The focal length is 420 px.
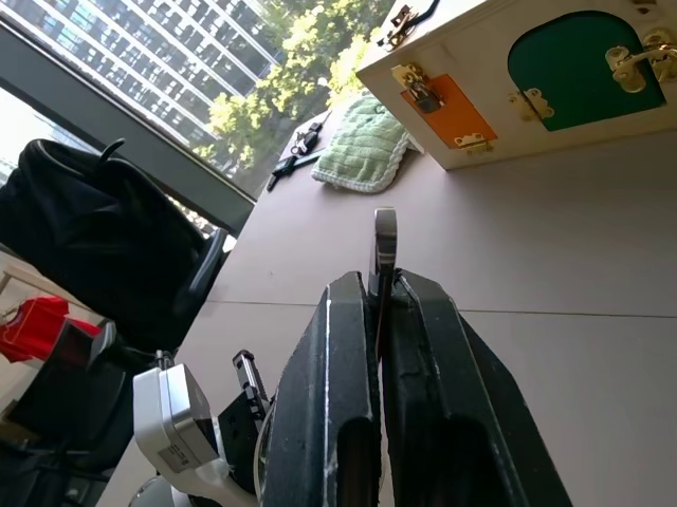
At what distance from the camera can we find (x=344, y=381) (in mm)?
61

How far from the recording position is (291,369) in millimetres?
69

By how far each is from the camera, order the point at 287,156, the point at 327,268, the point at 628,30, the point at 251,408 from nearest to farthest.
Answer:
the point at 628,30
the point at 251,408
the point at 327,268
the point at 287,156

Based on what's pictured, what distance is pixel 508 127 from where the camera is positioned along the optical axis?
0.30 metres

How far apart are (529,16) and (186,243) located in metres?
0.87

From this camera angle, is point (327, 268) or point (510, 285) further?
point (327, 268)

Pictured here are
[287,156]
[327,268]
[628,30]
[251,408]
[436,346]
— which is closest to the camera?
[436,346]

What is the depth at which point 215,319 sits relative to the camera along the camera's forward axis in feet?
2.16

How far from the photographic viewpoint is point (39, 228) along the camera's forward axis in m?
0.83

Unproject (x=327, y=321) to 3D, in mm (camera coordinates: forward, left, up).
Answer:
(74, 1, -11)

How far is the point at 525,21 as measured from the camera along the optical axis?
224 millimetres

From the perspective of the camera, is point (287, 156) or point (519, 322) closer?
point (519, 322)

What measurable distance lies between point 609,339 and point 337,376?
217 millimetres

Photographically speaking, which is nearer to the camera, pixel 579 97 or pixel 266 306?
pixel 579 97

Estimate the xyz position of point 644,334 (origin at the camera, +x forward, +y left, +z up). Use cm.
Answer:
(21.2, -15.6, -3.8)

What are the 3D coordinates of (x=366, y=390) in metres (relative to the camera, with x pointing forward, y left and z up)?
(0.060, -0.005, -0.019)

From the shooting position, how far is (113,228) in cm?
86.7

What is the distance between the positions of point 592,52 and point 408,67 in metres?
0.11

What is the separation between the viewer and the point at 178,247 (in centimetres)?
94.6

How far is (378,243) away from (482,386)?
0.094 ft

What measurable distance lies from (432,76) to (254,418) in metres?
0.26

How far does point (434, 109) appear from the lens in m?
0.32

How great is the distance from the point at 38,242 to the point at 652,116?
0.97 meters
